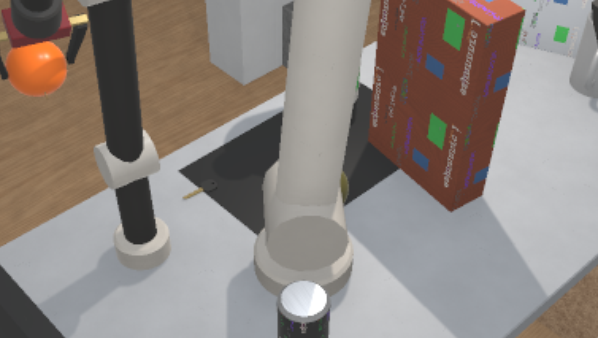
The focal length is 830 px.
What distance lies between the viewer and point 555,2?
4.311ft

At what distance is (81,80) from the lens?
2.805 m

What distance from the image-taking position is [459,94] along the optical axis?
988mm

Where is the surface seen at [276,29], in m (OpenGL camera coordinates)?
(-0.073, 0.452, -2.758)

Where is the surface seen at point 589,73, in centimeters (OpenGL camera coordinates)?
(41.8, 13.6, -121.9)

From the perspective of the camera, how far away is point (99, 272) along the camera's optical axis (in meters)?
1.014

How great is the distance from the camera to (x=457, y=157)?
1.037 metres

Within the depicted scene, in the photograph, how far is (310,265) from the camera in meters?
0.948

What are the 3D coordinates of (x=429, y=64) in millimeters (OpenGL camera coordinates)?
(156, 125, -1015)

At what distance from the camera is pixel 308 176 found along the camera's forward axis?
2.872 feet

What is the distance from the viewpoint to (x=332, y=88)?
2.627ft

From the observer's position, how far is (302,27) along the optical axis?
0.770 m

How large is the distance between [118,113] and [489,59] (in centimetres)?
41.1
